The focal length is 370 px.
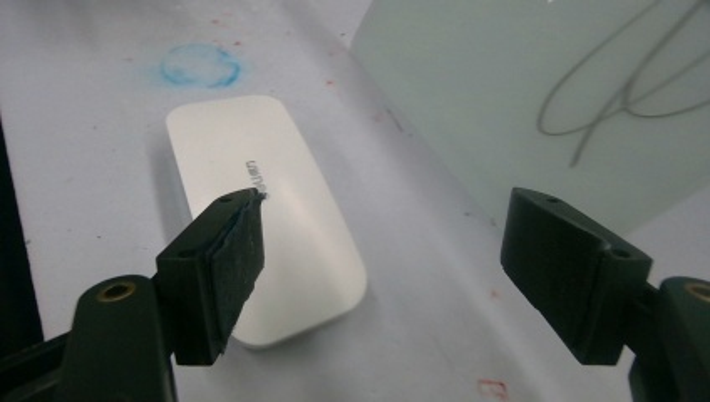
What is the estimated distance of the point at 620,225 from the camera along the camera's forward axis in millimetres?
172

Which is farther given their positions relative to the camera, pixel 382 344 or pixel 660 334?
pixel 382 344

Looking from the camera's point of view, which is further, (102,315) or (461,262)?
(461,262)

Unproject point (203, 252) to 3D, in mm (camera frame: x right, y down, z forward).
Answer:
(-28, 10, 68)

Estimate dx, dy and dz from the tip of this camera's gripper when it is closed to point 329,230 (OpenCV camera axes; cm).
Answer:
(-2.0, 0.7, 5.2)

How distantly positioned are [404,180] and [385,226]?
38 millimetres

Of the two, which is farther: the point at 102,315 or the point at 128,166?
the point at 128,166

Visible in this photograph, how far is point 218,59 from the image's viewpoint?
0.812 ft

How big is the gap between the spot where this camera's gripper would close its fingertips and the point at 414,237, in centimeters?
9.4

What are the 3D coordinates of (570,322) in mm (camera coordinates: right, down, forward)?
(45, 25, 76)

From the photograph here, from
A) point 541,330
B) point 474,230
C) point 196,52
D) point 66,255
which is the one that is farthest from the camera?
point 196,52

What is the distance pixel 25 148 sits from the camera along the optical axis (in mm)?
181

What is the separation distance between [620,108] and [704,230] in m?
0.172

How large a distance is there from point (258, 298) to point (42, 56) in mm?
207

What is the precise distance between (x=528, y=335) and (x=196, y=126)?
0.198m

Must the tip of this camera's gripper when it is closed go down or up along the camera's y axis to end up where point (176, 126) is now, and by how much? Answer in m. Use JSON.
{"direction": "up", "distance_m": 0.043}

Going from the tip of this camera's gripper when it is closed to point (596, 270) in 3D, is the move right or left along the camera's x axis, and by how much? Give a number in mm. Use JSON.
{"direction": "right", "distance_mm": 38}

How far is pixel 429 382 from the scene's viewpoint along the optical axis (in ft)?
0.527

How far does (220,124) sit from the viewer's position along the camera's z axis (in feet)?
0.608

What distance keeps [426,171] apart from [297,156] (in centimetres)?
8.9

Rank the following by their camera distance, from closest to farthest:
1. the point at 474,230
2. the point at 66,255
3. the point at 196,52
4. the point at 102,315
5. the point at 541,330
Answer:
the point at 102,315 < the point at 66,255 < the point at 541,330 < the point at 474,230 < the point at 196,52

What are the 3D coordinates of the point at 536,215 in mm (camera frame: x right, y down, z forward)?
(43, 3, 86)

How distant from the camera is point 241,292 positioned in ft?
0.270

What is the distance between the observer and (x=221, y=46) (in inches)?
10.06

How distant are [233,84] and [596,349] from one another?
0.766 ft

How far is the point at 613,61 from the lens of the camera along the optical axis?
0.163 metres

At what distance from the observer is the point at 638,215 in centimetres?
16.6
